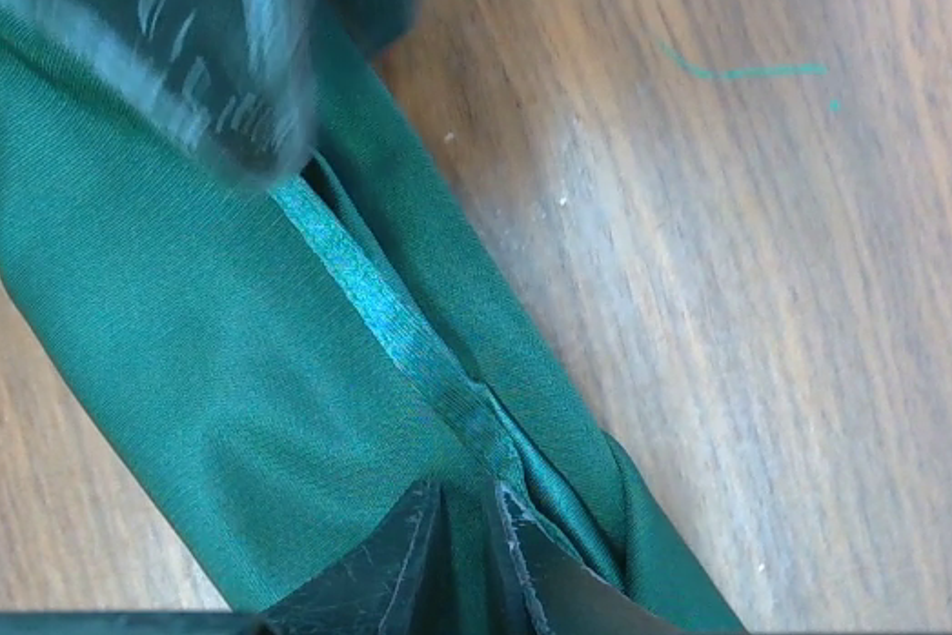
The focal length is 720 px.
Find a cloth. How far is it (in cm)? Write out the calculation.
Pixel: (288, 353)
Opposite edges: (113, 446), (457, 208)
Size in pixels = sqrt((457 - 113)^2 + (446 - 208)^2) = 418 px
Actual size: about 8.8 cm
Depth = focal length * actual size / size in pixels = 720 * 8.8 / 418 = 15.2 cm
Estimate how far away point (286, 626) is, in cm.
7.5
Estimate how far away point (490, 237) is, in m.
0.155
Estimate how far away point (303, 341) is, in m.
0.144
